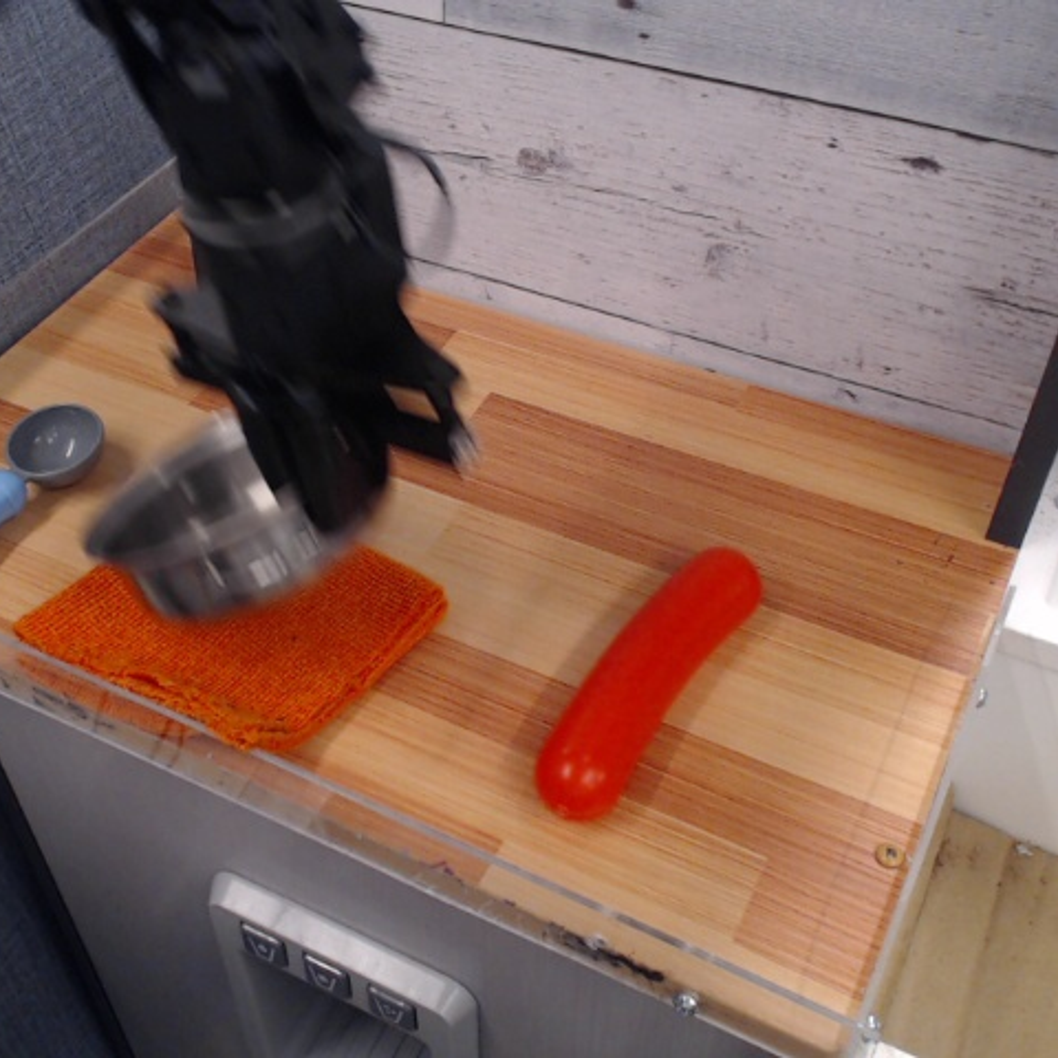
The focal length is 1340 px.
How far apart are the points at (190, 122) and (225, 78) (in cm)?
1.6
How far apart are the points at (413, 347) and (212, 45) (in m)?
0.087
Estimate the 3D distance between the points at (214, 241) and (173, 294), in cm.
6.3
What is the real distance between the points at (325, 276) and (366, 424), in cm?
4.2
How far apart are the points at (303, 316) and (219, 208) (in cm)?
3.4
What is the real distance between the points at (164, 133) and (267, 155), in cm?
3.4
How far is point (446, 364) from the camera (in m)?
0.339
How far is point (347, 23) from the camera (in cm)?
31.3
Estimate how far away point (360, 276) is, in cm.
35.1
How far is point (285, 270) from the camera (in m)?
0.325
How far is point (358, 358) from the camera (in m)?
0.345
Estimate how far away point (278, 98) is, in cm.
30.1
